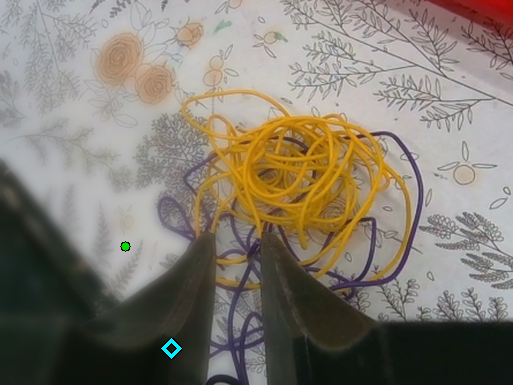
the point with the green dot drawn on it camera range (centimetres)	27.3
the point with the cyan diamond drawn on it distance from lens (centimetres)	6.8
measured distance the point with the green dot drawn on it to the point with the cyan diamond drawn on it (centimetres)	21.5
